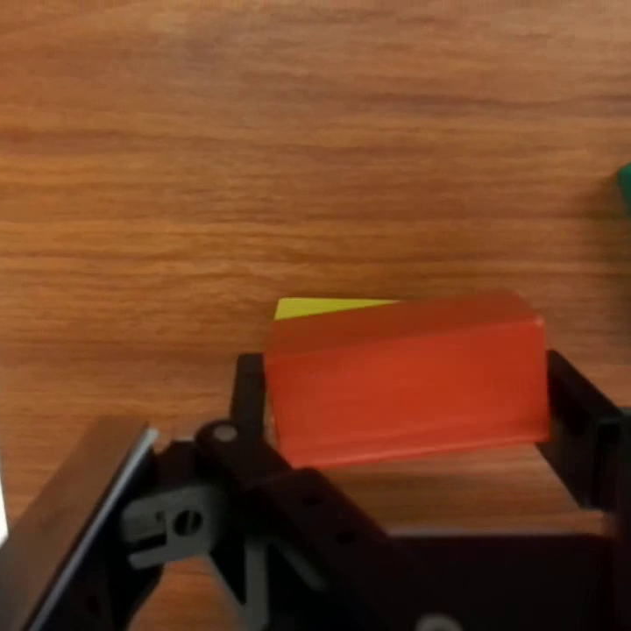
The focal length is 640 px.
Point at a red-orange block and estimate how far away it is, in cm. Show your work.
Location: (407, 385)
Opposite edges: (260, 384), (547, 375)
Size in the image = √((547 − 260)² + (384 − 375)²) = 287 px
Actual size ≈ 6.2 cm
Depth = focal length × actual size ÷ size in the image = 640 × 6.2 ÷ 287 = 13.8 cm
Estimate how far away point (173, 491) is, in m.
0.112
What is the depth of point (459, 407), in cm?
14.1
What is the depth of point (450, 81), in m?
0.175
